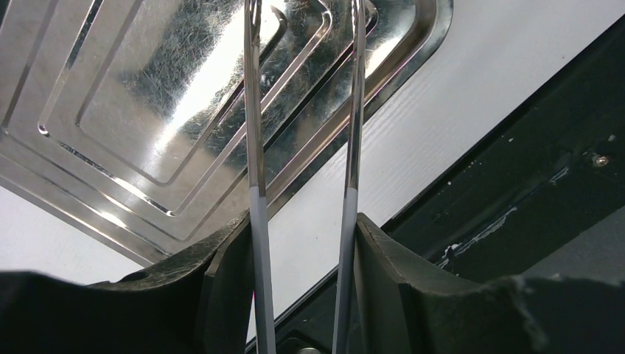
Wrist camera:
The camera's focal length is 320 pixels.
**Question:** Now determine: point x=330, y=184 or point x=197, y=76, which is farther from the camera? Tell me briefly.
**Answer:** Probably point x=330, y=184.

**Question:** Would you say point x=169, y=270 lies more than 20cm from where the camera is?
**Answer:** no

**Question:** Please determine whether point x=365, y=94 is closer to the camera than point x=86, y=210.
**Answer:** yes

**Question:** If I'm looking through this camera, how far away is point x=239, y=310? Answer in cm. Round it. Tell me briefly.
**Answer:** 11cm or so.

